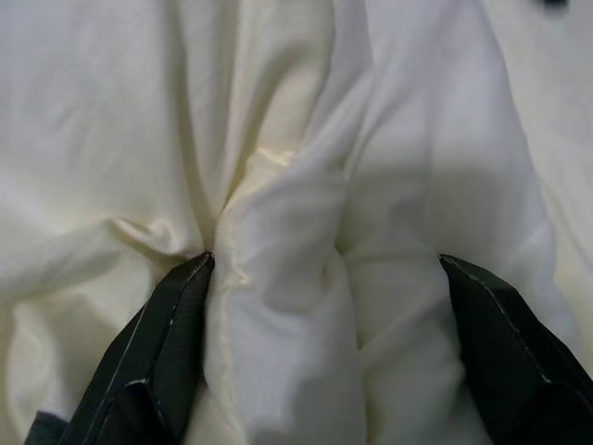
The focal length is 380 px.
- depth to the point at x=65, y=18 (cm): 8.6
- Distance (the point at x=65, y=18, the point at x=58, y=292) (cm): 6.4
- depth reading for the point at x=381, y=306 (cm): 9.1
- distance the point at x=381, y=306 to the point at x=190, y=234 (cm): 5.1
- distance from camera to the point at x=230, y=398 (cm): 7.6
- camera depth of the point at x=190, y=234 (cm): 9.5
